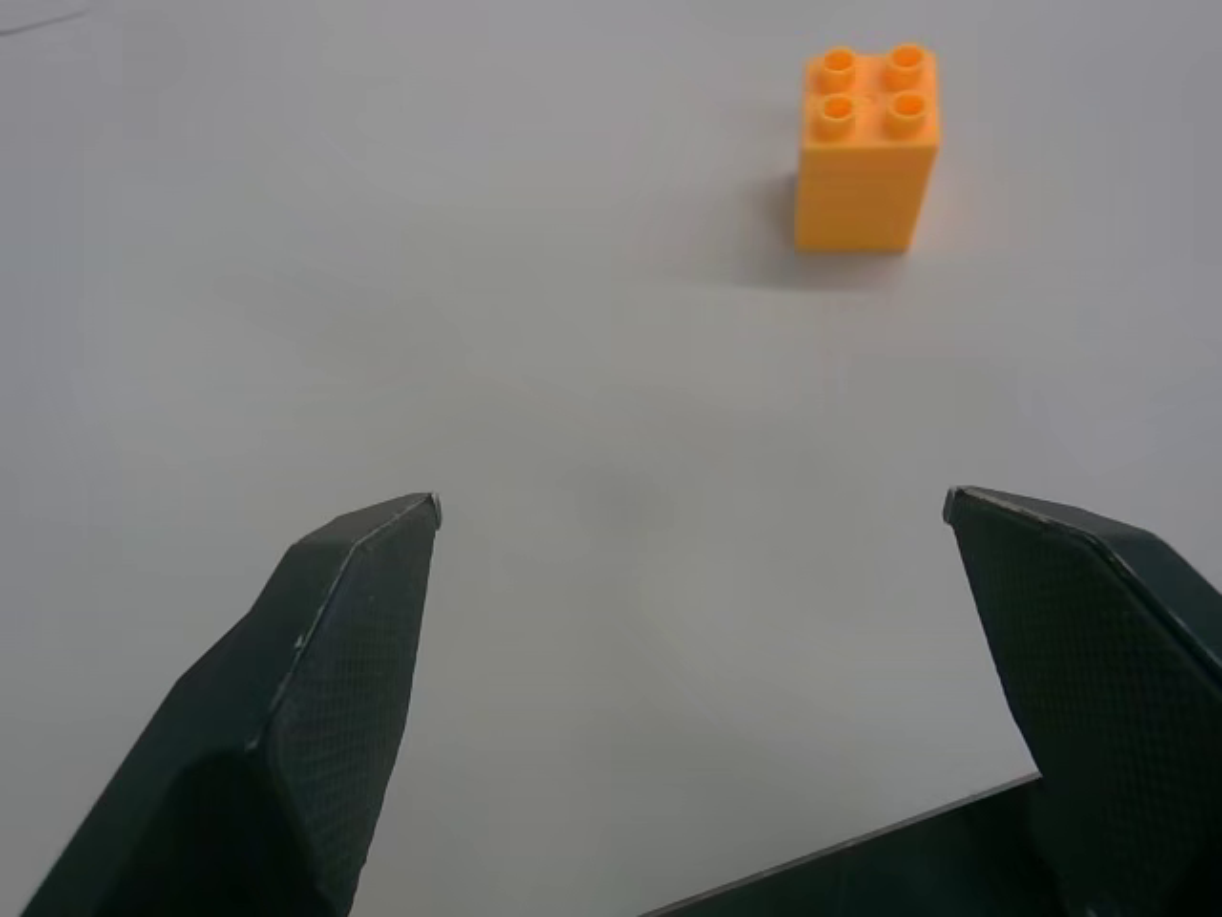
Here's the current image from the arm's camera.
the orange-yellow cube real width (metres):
0.031
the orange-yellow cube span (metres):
0.046
